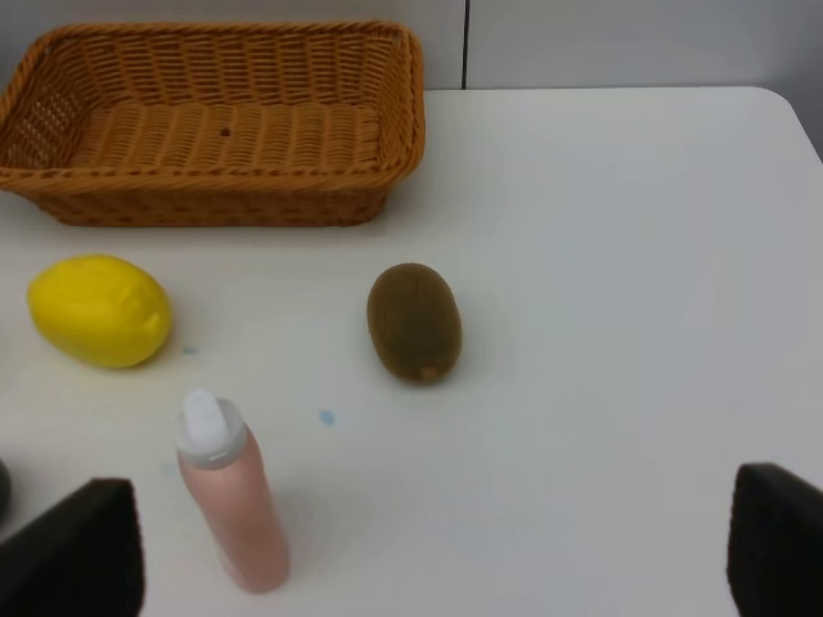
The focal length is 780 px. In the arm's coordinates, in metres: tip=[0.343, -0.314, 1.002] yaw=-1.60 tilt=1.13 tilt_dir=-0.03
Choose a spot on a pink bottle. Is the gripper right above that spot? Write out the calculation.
Pink bottle: pixel (238, 494)
Spot straight below the gripper: below the image
Error right in the image ≈ -0.064 m
Error up in the image ≈ 0.099 m
Image right, in the arm's axes = (cos(yaw), sin(yaw)) = (cos(-1.60), sin(-1.60)) = (-0.029, -1.000)
Image up, in the arm's axes = (-sin(yaw), cos(yaw)) = (1.000, -0.029)
Move = error right × image right + error up × image up = -0.064 × (-0.029, -1.000) + 0.099 × (1.000, -0.029) = (0.101, 0.061) m
Target = tip + move = (0.343, -0.314) + (0.101, 0.061) = (0.444, -0.253) m
Distance to move = √(0.101² + 0.061²) = 0.118 m
Lined up (within 0.02 m)? 0.118 ≥ 0.02, so no
